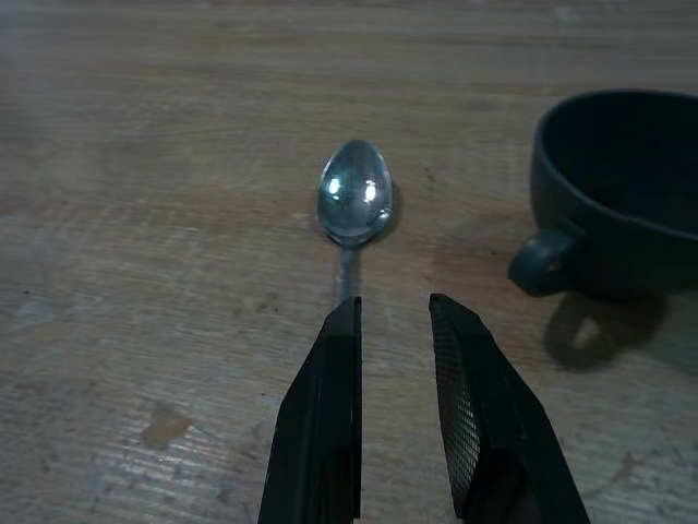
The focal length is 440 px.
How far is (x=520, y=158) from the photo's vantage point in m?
0.265

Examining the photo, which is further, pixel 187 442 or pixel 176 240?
pixel 176 240

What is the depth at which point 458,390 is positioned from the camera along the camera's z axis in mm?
78

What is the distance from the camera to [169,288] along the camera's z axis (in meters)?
0.211

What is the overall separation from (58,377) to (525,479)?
0.622 ft

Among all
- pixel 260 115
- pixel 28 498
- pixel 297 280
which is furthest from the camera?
pixel 260 115

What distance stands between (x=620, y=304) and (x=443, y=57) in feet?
0.871

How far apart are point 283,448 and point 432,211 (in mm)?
187

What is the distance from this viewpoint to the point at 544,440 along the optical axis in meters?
0.066

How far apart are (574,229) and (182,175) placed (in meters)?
0.225

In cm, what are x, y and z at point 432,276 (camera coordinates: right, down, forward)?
(3.7, 0.8, 20.5)

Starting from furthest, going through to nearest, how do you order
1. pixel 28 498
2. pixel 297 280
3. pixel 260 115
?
1. pixel 260 115
2. pixel 297 280
3. pixel 28 498

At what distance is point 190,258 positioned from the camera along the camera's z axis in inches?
8.83

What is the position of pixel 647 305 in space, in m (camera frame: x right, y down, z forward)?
(0.125, 0.019, 0.186)

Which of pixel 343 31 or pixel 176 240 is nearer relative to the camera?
pixel 176 240

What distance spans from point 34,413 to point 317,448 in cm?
16.3

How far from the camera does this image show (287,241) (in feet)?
0.748

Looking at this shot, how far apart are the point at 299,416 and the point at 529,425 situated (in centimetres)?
3.6

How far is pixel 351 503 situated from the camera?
67mm

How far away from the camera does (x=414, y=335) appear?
184 millimetres

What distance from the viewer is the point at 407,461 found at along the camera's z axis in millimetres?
150

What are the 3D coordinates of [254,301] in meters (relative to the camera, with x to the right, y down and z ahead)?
(-0.044, 0.020, 0.202)

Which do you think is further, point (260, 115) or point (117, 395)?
point (260, 115)
